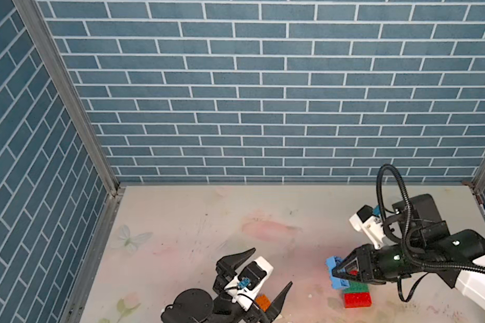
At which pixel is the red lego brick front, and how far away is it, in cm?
(351, 299), 93.9 cm
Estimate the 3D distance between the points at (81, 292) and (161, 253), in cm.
22.5
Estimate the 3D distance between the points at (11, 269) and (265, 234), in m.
0.604
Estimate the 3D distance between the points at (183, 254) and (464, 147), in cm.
88.9
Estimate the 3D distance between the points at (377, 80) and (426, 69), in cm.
12.2
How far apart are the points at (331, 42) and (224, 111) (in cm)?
33.7
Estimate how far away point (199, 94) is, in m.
1.026
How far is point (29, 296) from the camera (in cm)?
86.6
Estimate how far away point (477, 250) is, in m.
0.554
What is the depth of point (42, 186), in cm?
90.9
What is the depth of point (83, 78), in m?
0.984
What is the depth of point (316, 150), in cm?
116.2
